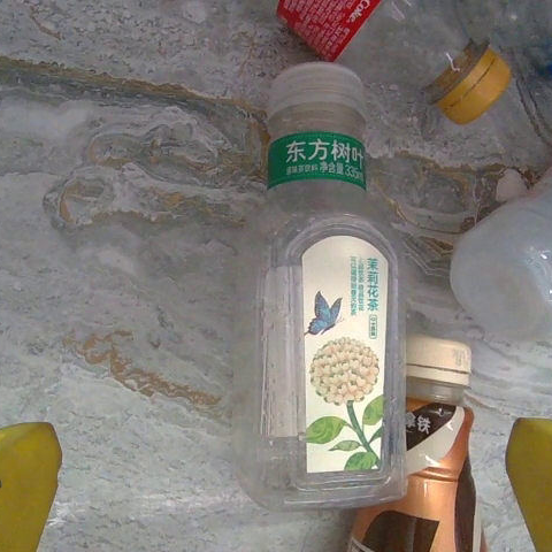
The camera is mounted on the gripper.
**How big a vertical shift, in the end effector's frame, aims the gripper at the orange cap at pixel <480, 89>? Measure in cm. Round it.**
6 up

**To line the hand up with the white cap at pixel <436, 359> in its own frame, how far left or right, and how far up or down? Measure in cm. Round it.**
7 right; 4 down

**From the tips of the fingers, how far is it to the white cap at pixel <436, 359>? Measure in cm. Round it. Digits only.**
12

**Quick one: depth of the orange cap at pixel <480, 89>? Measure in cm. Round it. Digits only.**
18

